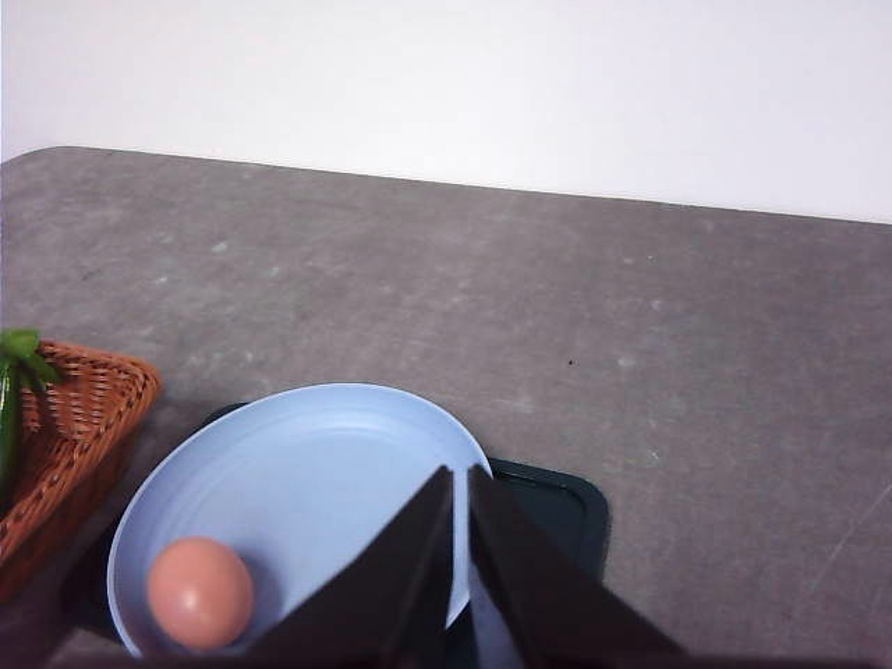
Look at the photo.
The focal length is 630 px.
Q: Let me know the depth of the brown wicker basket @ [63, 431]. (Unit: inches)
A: 16.5 inches
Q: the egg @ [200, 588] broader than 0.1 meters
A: no
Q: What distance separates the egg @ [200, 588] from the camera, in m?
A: 0.285 meters
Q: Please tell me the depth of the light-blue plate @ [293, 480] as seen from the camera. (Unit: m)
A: 0.384 meters
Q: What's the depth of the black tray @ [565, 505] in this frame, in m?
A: 0.368 meters
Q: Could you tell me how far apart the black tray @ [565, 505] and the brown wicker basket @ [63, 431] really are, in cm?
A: 33.0 centimeters
